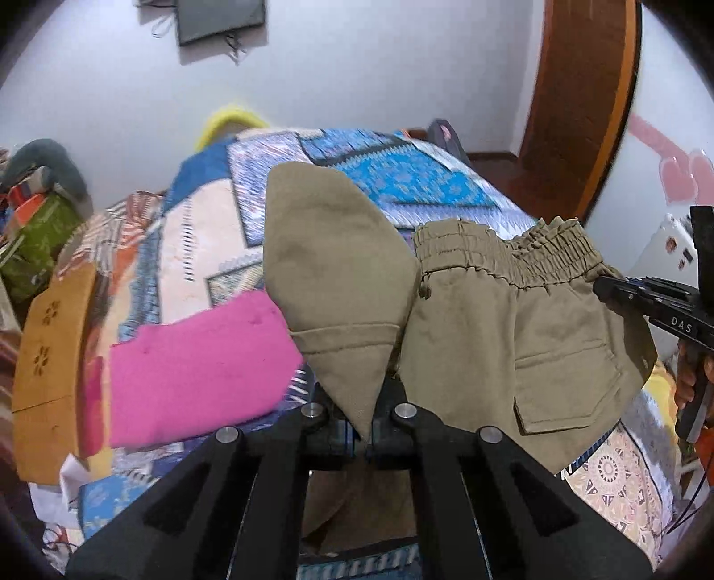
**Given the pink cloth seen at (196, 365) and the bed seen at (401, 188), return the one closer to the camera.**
the pink cloth

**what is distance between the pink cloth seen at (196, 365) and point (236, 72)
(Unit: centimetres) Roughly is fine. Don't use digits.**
one hundred thirty-one centimetres

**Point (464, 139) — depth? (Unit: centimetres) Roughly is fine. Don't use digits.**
one hundred sixty-nine centimetres

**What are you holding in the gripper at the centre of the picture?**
It is a pair of khaki trousers or shorts with an elastic waistband.

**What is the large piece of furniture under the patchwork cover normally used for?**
It is normally used for sleeping or resting on.

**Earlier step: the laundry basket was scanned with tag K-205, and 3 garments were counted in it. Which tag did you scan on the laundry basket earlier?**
K-205

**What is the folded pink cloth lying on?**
The patchwork bedspread

